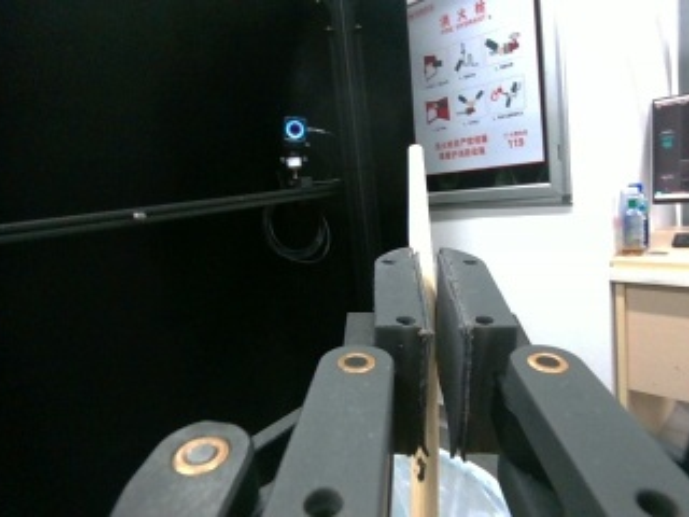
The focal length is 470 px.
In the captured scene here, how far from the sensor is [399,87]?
1.56m

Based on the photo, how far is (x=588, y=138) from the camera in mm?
1279

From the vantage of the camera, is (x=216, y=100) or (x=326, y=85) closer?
(x=216, y=100)

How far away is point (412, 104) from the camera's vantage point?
1579mm

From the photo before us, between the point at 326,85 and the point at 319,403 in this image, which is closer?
the point at 319,403

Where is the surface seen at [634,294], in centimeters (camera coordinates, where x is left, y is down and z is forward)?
(-84.1, 10.3, 128.3)

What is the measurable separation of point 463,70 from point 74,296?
4.218ft

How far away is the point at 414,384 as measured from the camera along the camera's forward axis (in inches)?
3.08

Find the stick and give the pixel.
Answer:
[420, 231]

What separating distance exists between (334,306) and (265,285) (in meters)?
0.29

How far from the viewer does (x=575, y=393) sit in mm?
60

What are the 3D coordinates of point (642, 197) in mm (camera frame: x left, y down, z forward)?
(-873, -180, 1291)

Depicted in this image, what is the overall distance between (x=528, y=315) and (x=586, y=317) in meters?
0.20

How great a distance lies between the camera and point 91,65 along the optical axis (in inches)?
45.66

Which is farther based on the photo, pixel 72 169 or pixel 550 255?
pixel 550 255

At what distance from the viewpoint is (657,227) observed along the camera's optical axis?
1545 mm

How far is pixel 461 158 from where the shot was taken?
156.9 centimetres

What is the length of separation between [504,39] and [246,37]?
2.534 feet
